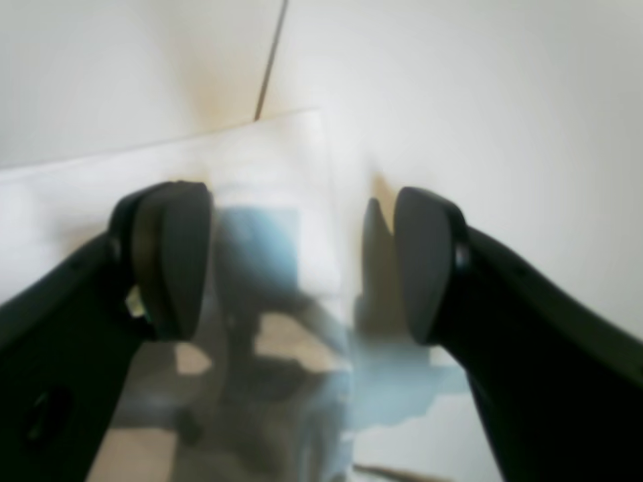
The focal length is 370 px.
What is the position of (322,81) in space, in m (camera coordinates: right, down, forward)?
(0.000, -0.058, 0.135)

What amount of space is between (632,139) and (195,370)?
0.21m

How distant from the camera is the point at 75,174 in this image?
12.3 cm

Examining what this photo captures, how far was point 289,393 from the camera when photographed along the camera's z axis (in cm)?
15.3

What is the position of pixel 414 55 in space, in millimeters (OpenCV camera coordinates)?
(35, -70, 140)

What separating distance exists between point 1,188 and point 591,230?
0.775 feet

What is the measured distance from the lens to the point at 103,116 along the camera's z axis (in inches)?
4.78

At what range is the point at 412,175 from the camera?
149 millimetres

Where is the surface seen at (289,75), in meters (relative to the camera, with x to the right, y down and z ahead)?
(-0.012, -0.060, 0.132)

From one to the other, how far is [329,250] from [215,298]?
1.92 inches

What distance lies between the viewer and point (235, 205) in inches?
5.37

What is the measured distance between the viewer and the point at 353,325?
0.507 feet

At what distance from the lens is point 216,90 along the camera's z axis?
0.13 metres

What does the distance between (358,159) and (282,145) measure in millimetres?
30

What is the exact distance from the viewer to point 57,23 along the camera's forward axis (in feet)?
0.37

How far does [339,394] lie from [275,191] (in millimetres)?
91

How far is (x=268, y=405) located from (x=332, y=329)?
0.04 metres

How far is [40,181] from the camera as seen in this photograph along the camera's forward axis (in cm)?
12.1
